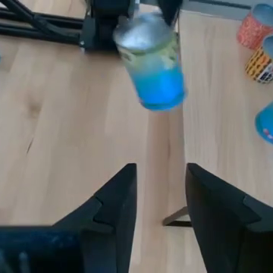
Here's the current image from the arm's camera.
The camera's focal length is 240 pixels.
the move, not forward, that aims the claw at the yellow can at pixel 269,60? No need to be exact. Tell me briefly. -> Approximately 21 cm to the right and 3 cm up.
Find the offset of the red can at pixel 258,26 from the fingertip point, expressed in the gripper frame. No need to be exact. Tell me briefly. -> 21 cm to the right, 8 cm up and 39 cm forward, relative to the hand.
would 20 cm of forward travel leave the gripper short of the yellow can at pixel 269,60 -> Yes
